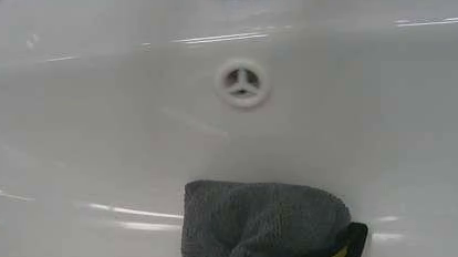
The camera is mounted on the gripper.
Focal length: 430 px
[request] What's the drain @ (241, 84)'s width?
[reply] 2.6 centimetres or so.
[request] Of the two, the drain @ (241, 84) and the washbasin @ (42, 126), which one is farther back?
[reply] The washbasin, I'd say.
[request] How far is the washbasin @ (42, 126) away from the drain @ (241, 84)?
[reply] About 12.5 centimetres, straight-line.
